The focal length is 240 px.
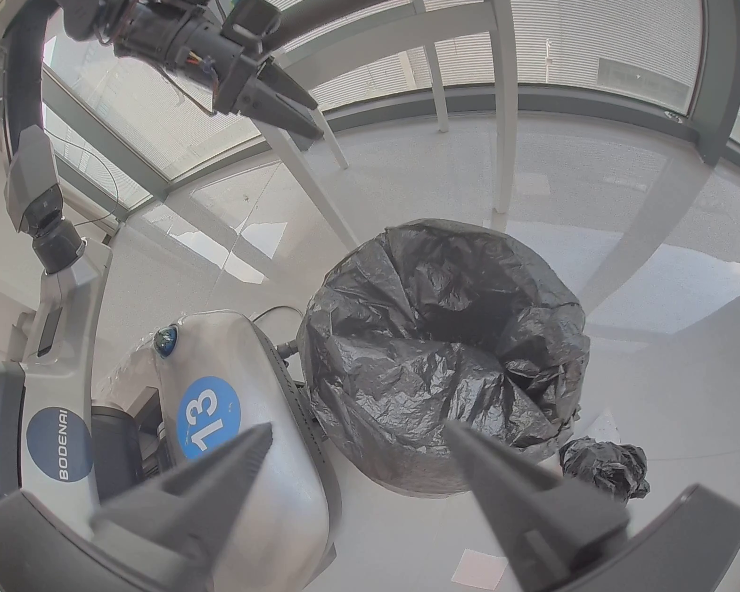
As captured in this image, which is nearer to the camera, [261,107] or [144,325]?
[261,107]

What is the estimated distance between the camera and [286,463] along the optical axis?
190mm

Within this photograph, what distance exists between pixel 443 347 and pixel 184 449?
11.28 inches

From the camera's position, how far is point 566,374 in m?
0.138

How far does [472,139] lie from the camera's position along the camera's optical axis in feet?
1.958

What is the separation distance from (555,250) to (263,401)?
538 millimetres

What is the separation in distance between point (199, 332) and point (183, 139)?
1472 mm

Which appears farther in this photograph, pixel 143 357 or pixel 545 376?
pixel 143 357

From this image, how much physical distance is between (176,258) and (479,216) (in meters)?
1.170

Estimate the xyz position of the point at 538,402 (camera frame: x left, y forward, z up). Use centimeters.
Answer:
(-12.2, 14.7, -7.6)

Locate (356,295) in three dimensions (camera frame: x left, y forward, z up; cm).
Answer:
(1.3, 23.2, 0.0)

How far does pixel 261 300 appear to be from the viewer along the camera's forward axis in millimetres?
607

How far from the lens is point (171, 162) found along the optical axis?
1185 millimetres

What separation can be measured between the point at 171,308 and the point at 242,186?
583 millimetres

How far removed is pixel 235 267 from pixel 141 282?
80.4cm

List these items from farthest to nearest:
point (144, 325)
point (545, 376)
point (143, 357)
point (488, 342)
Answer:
point (144, 325)
point (143, 357)
point (488, 342)
point (545, 376)

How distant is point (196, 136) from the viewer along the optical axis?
39.57 inches

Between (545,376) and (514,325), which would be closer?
(545,376)

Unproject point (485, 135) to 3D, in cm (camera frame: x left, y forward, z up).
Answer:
(-33.5, 58.8, 45.5)

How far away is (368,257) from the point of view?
0.786 ft

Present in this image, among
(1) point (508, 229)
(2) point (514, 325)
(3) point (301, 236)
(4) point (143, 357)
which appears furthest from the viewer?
(3) point (301, 236)

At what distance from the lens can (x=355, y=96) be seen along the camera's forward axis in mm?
750

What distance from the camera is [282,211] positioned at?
0.741 metres
